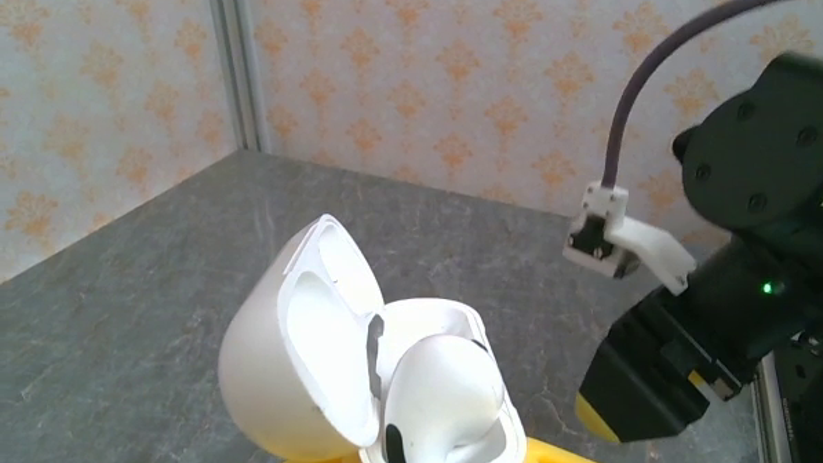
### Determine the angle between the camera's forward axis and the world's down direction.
59 deg

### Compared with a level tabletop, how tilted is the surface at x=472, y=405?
64 deg

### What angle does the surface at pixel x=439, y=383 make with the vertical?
48 deg

